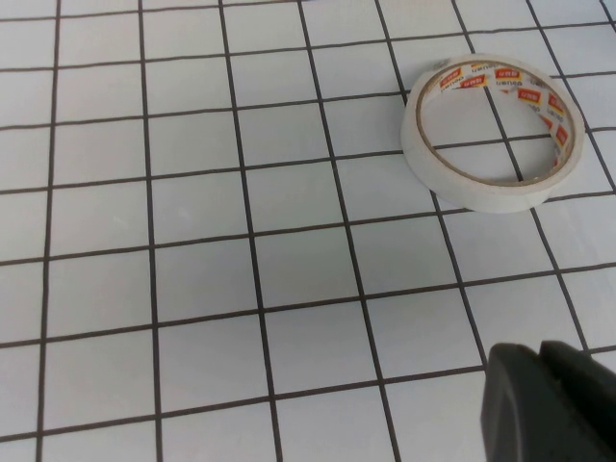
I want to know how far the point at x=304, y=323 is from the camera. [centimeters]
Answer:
approx. 28.7 cm
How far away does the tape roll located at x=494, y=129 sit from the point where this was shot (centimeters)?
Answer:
approx. 35.5 cm
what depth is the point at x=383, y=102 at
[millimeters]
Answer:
approx. 362 mm
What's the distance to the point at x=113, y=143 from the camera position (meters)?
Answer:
approx. 0.335 m
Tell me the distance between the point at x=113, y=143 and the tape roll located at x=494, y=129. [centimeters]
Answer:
approx. 22.5 cm
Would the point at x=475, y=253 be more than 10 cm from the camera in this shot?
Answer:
yes
